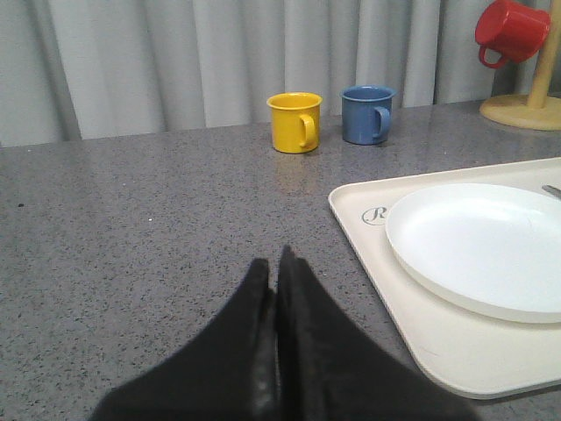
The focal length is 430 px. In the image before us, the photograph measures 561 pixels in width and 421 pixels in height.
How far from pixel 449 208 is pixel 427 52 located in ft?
1.258

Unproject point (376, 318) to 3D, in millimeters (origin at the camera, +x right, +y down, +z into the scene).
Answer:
(70, 94, 318)

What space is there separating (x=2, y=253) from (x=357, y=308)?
1.113ft

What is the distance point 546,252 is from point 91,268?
0.399m

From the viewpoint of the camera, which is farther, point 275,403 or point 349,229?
point 349,229

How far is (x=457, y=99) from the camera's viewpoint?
775 mm

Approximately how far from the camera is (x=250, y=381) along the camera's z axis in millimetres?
62

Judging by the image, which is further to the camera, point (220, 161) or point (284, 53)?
point (284, 53)

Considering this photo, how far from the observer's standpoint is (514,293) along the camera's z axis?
1.086 ft

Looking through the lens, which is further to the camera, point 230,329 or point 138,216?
point 138,216

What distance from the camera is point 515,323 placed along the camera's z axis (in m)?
0.306

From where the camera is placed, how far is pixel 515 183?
0.490 m

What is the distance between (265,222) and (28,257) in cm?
22.6

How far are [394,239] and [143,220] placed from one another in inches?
10.23

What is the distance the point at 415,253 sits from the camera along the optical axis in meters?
0.380

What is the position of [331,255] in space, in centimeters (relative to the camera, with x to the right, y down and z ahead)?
(4.6, 5.8, 38.9)

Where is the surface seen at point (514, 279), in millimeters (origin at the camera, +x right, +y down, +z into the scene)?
(186, 70, 345)

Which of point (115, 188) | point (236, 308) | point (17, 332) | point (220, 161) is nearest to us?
point (236, 308)

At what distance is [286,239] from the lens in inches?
16.27

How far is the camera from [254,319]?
0.084m

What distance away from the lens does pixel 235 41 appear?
66.2 cm

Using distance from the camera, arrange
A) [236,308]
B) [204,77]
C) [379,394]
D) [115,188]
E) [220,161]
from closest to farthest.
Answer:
[379,394] < [236,308] < [115,188] < [220,161] < [204,77]

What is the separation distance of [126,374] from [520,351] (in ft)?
0.850
